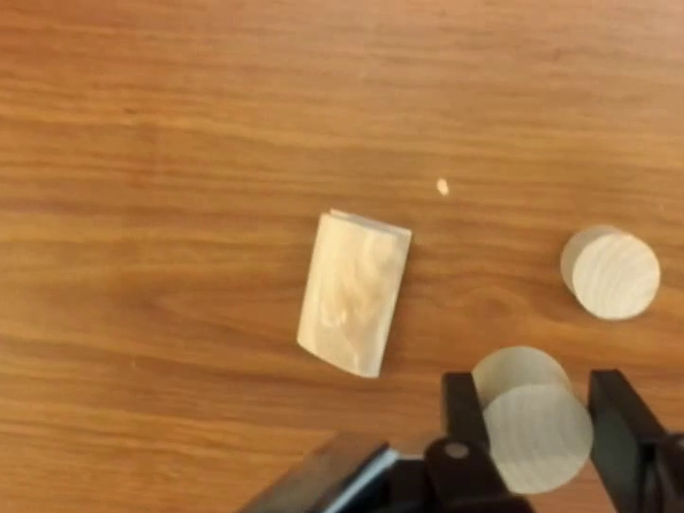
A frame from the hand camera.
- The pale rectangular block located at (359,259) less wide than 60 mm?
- Yep.
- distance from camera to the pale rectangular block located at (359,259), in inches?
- 9.4 in.
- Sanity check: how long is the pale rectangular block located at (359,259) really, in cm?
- 5.2 cm.
